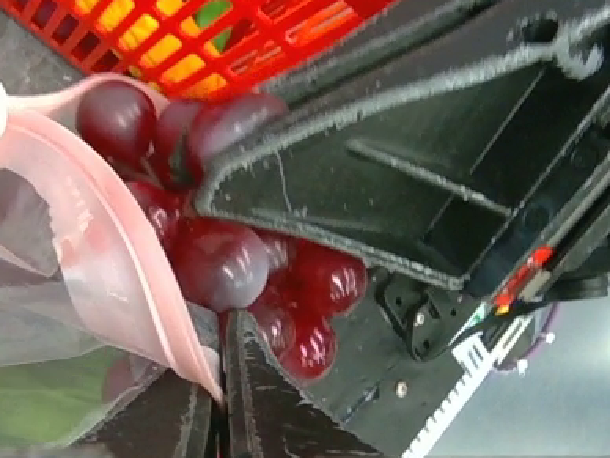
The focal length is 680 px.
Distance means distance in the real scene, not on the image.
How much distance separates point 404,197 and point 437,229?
0.018m

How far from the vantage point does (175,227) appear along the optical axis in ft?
0.477

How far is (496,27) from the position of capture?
0.154 meters

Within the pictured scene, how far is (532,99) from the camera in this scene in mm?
171

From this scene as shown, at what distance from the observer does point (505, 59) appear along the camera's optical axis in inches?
5.86

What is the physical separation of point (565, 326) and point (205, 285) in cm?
55.8

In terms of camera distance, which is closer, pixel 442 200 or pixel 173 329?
pixel 173 329

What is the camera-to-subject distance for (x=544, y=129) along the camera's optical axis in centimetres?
16.9

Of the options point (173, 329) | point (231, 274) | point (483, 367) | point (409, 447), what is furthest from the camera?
point (483, 367)

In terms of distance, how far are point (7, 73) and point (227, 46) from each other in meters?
0.149

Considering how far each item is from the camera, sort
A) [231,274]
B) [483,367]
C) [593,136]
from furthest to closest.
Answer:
[483,367], [593,136], [231,274]

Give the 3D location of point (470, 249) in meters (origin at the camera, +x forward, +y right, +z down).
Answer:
(0.180, 0.042, 0.005)

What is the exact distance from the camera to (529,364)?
0.595 metres

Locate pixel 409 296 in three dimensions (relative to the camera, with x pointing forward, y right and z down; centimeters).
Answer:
(52.4, 7.7, 5.1)

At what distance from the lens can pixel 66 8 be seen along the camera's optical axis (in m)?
0.347

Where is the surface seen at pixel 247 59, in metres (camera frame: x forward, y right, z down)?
(0.328, -0.029, -0.082)

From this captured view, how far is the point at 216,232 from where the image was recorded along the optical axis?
0.147 metres

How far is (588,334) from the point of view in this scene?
653mm

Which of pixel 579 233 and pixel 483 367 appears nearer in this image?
pixel 579 233

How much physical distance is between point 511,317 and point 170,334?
1.689 feet

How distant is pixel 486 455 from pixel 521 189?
1.399ft

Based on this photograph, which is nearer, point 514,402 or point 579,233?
point 579,233

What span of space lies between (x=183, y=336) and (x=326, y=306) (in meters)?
0.075
